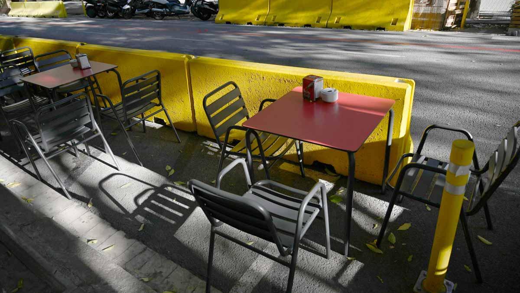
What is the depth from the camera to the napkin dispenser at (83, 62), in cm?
495.7
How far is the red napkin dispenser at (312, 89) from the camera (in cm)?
316.2
